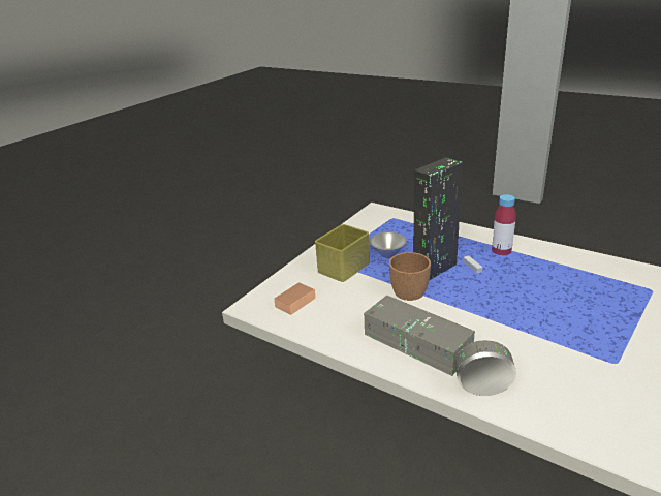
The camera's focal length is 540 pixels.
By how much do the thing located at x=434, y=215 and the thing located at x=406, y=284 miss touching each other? 1.5 cm
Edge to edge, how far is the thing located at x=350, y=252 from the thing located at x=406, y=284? 8.9 cm
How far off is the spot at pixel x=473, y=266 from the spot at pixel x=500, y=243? 9.1 cm
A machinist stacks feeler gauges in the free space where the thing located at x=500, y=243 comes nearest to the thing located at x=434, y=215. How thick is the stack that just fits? 9.7 cm
